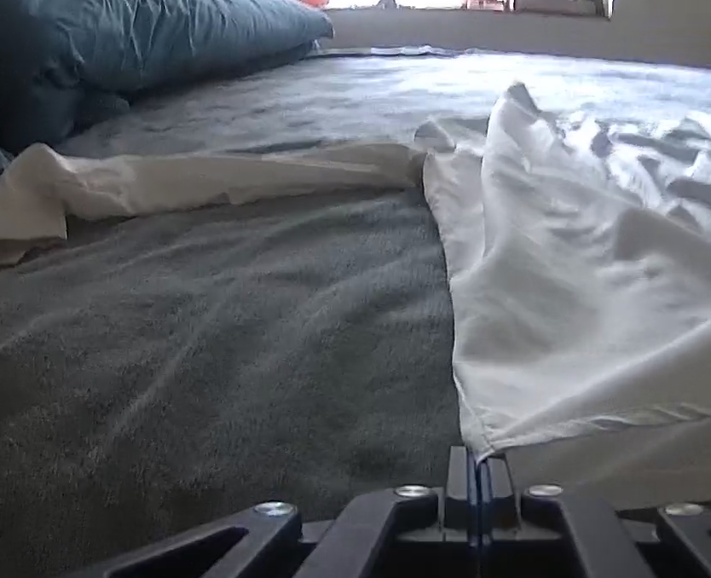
(1) Tell me which of the point at x=299, y=504 and the point at x=130, y=576 is more distant from the lens.
Solution: That would be the point at x=299, y=504.
(2) Work out how far the point at x=657, y=10 is from the camera's viewpoint. (in millimetres) No need to be exact.
Solution: That's 2092 millimetres.
(3) How much is the distance from the point at x=334, y=360 to the point at x=84, y=218 in millimetres? No need to be exact.
Solution: 305 millimetres or so.
(4) Please tell me the depth of the point at x=84, y=218 as seen from the camera. (in millimetres) No need to be exact.
Solution: That's 475 millimetres.
(5) Depth estimate for the point at x=488, y=3, please. (in millimetres) No need to be exact.
Solution: Approximately 2509 millimetres.
(6) Identify the one closer to the camera: the point at x=334, y=360 or the point at x=239, y=35.
Solution: It's the point at x=334, y=360.
(7) What distance separates the point at x=130, y=576 from the point at x=657, y=10 in millimetres? No need to be exact.
Solution: About 2583 millimetres apart.
